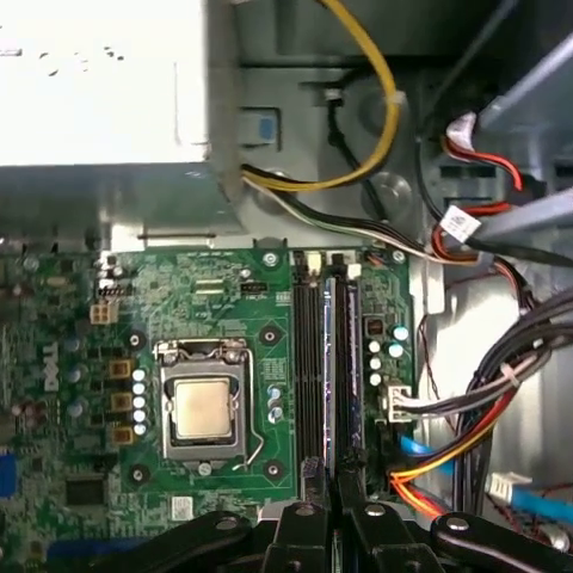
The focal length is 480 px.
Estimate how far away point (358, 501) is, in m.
0.12
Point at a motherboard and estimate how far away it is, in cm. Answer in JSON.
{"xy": [168, 382], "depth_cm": 25.8}
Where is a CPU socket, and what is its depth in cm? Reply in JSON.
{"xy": [203, 373], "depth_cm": 25.9}
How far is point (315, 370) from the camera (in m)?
0.26
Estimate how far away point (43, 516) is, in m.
0.26
